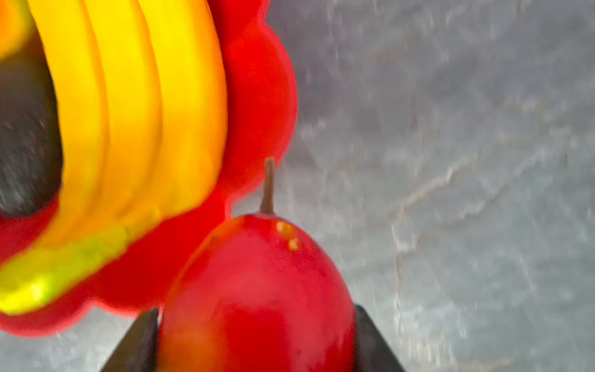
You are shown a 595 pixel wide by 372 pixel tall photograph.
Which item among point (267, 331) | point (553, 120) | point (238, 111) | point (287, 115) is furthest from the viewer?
point (553, 120)

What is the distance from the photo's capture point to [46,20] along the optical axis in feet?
0.627

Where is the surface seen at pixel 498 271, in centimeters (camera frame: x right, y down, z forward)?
(10.9, 4.1, 24.1)

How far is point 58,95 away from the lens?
204 millimetres

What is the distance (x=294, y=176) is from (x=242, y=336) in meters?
0.168

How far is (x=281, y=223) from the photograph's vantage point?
88 millimetres

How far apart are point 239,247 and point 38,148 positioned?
0.182m

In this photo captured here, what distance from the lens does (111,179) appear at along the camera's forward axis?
19.2 cm

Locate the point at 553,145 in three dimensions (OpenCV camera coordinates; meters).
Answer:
(0.141, -0.024, 0.234)

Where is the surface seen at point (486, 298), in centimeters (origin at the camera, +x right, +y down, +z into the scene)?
(10.2, 5.5, 24.2)

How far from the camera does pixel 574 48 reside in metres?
0.229

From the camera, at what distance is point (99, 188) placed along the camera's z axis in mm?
191

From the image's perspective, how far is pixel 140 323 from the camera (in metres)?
0.087

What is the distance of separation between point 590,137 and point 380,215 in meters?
0.120

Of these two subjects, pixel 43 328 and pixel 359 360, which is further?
pixel 43 328

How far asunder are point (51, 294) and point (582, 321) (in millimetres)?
263

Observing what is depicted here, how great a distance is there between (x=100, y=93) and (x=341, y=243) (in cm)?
16.6

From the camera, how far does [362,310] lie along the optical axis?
9.9 centimetres

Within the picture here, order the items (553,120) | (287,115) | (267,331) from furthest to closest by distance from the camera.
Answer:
(553,120)
(287,115)
(267,331)

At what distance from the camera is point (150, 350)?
0.282ft

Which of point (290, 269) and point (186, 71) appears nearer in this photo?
point (290, 269)

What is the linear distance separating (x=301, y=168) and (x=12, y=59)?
0.609ft

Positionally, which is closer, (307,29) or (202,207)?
(202,207)
